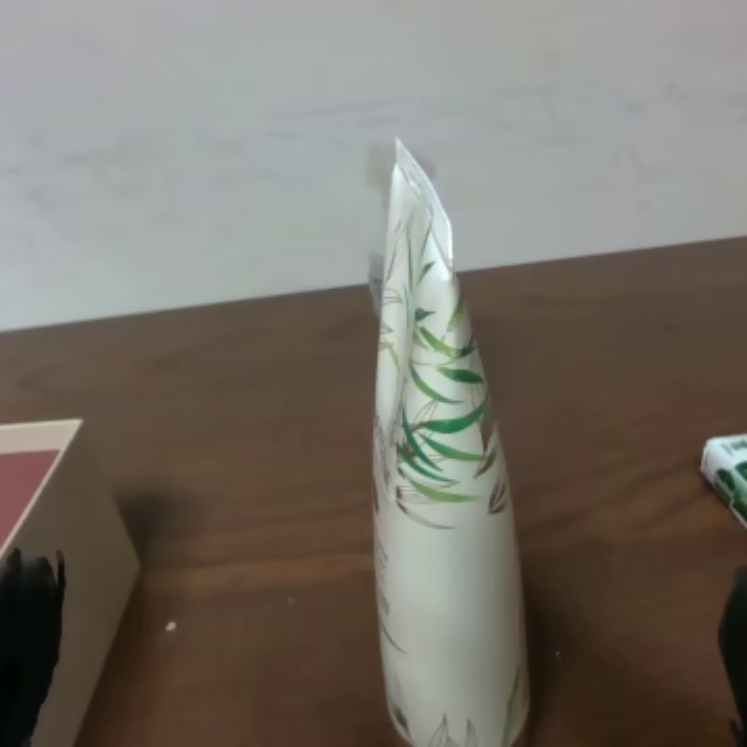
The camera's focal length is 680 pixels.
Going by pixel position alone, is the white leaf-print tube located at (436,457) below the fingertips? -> no
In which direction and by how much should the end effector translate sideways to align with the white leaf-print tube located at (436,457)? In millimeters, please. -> right: 12 mm
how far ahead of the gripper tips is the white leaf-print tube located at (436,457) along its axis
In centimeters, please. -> 7.0 cm
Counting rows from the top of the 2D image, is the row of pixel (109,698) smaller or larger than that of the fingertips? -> larger
